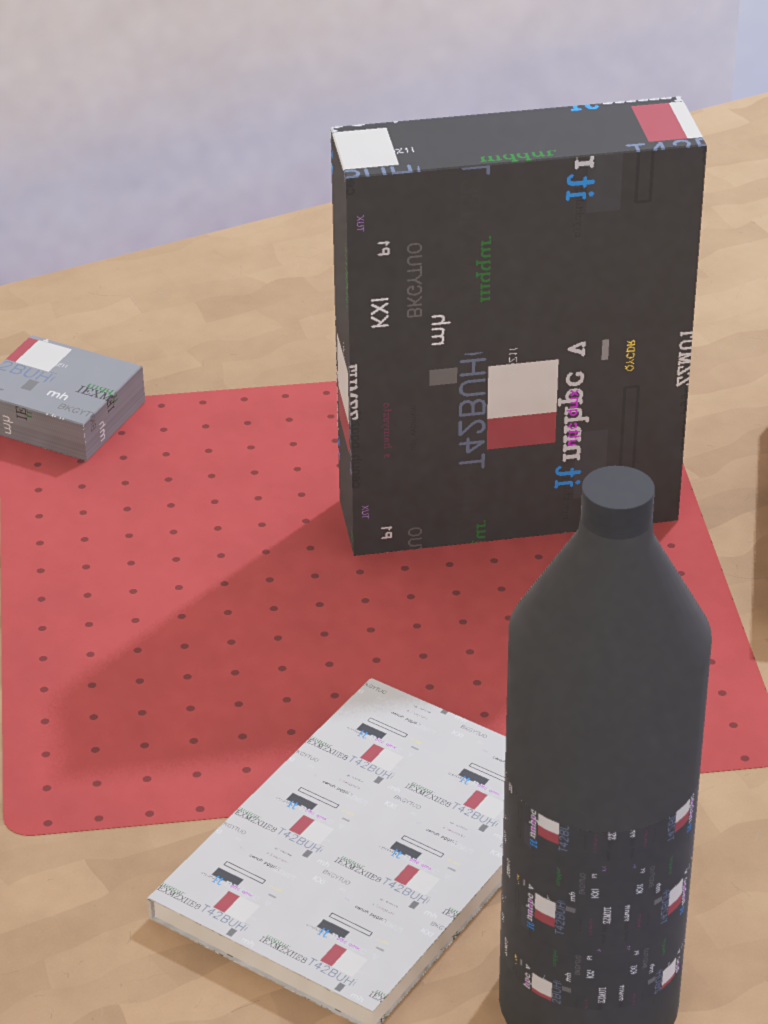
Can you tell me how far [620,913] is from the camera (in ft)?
3.772

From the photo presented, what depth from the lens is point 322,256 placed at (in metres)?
1.793

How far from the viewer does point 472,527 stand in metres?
1.523

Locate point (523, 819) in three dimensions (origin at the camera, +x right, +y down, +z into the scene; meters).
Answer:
(0.062, 0.137, 1.140)

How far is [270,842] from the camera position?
1311mm

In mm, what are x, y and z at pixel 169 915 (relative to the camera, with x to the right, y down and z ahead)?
(-108, 203, 1282)

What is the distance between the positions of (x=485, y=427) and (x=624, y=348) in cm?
9.2

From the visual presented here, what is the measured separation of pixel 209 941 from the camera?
1.273 metres

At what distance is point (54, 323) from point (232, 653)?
371mm

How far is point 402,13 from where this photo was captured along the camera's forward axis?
193.0 cm

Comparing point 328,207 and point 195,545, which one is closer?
point 195,545

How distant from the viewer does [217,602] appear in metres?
1.489

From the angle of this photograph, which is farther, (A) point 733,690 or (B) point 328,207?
(B) point 328,207

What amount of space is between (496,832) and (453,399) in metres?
0.275

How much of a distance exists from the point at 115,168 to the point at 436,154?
56.2 centimetres

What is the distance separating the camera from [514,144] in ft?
4.564

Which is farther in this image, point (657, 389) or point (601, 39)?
point (601, 39)
